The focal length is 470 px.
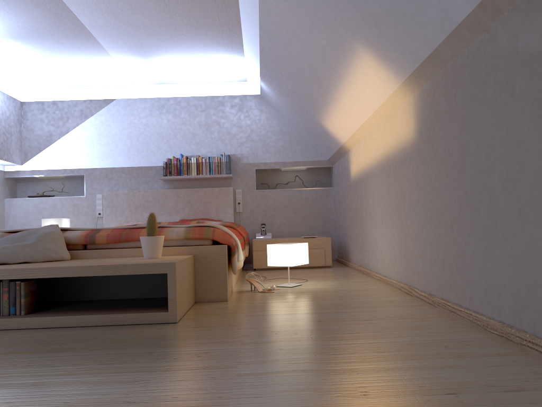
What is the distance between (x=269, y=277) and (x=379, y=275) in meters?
1.06

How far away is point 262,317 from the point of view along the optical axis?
245 centimetres

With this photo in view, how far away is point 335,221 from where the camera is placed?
605 cm

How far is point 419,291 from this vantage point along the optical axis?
111 inches

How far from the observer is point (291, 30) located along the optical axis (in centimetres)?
357

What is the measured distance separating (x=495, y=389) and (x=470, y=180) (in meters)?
1.08

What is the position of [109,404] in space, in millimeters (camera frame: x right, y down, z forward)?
(-441, 548, 1283)

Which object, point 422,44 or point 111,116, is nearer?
point 422,44

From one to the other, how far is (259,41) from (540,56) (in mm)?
3194

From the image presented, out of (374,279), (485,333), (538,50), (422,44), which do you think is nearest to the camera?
(538,50)

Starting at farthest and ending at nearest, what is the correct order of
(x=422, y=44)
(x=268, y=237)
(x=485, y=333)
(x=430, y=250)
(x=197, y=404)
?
(x=268, y=237)
(x=430, y=250)
(x=422, y=44)
(x=485, y=333)
(x=197, y=404)

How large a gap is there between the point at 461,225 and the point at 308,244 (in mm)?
2956

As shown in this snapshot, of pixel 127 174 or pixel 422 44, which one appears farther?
pixel 127 174

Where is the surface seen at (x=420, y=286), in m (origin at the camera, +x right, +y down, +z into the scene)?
(0.91, 0.51, 2.86)

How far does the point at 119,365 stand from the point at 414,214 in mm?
1972

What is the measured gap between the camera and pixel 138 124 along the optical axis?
6105 mm

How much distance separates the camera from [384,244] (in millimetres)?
3684

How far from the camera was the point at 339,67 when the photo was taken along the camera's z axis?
11.2 feet

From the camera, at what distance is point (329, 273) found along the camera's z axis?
455cm

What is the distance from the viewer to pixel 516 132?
1733mm

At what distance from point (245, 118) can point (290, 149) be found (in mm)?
712

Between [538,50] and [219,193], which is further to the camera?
[219,193]

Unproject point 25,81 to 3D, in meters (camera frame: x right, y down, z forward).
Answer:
(-3.05, -1.51, 5.83)
